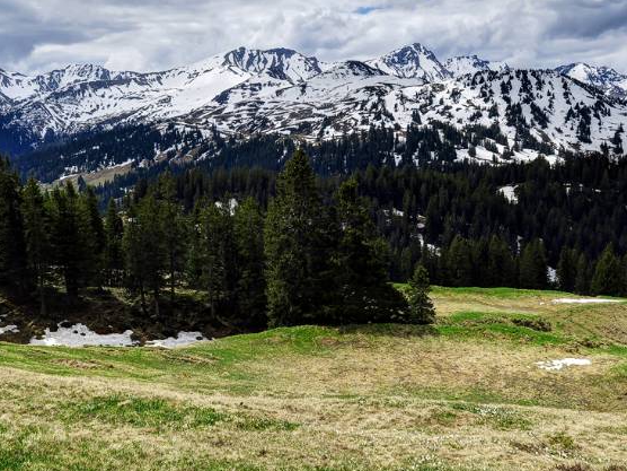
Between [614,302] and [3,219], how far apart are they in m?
73.4

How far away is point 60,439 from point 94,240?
59446 millimetres

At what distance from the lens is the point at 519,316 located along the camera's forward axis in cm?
5221

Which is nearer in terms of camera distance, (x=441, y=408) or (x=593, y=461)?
(x=593, y=461)

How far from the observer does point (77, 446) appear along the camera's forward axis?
16.1m

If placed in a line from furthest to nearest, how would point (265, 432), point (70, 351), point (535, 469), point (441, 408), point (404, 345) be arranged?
point (404, 345) > point (70, 351) > point (441, 408) > point (265, 432) > point (535, 469)

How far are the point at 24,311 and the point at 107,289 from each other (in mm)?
17811

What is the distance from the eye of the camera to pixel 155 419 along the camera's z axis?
1933 centimetres

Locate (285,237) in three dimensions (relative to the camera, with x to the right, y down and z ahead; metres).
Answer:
(-2.81, 0.26, 53.58)

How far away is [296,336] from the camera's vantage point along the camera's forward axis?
45.0m

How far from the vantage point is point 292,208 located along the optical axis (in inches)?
2087

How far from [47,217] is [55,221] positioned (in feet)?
3.48

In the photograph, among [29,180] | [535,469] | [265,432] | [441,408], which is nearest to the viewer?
[535,469]

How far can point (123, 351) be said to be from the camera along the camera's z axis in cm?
3691

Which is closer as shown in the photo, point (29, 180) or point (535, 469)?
point (535, 469)

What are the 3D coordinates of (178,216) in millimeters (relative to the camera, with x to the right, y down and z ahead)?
(-20470, -2873, 80258)

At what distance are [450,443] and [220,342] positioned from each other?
90.2 feet

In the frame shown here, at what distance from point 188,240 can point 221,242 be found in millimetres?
9137

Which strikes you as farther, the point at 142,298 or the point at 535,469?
the point at 142,298

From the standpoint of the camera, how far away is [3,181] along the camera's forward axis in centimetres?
6477

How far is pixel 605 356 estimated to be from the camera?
122ft

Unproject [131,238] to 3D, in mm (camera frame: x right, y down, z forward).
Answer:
(-23188, 466, 67299)

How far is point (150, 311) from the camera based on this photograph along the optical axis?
69.0m
